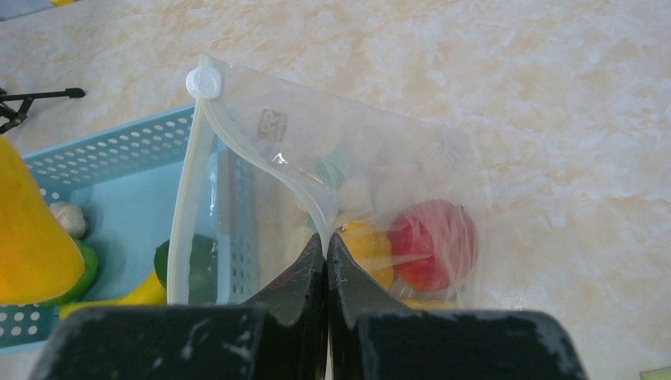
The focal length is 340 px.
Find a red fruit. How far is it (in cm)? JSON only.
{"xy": [432, 231], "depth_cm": 29.7}
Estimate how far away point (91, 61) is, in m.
0.55
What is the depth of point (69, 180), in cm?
43.5
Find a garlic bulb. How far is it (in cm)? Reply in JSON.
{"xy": [66, 211], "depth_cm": 40.3}
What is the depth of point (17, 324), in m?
0.36
